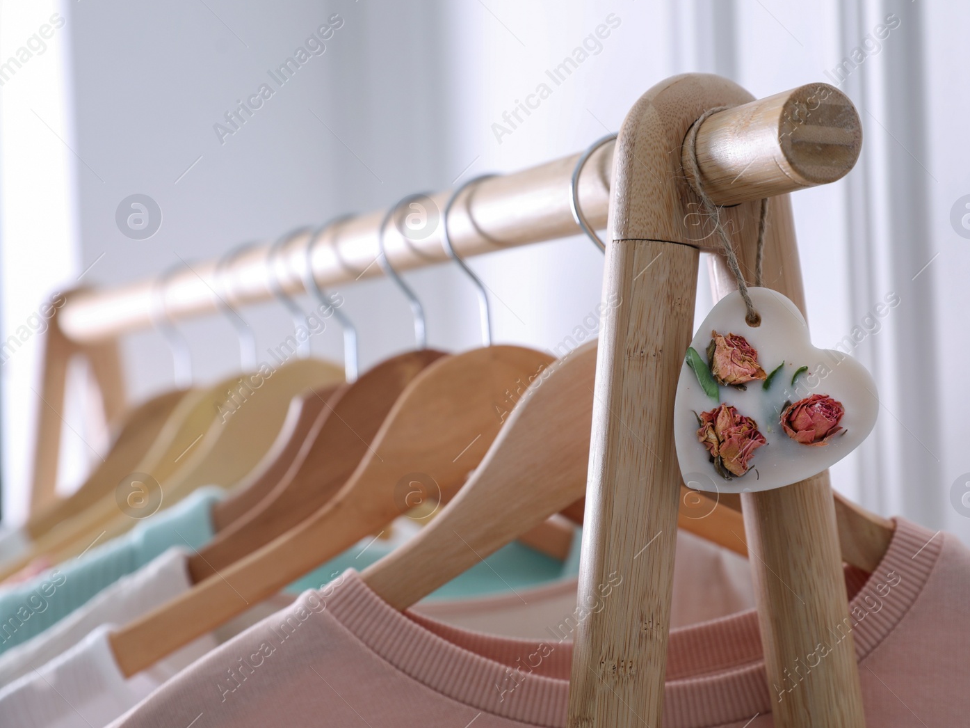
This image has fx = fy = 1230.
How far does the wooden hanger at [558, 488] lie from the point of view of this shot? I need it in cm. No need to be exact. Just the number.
54
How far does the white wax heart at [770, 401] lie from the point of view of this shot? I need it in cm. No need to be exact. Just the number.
46
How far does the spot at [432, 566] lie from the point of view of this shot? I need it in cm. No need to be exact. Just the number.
54
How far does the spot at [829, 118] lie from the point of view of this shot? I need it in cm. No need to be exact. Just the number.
44
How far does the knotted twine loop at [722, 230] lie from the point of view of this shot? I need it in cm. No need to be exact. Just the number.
47
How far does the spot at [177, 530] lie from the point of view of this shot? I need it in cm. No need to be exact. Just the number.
77
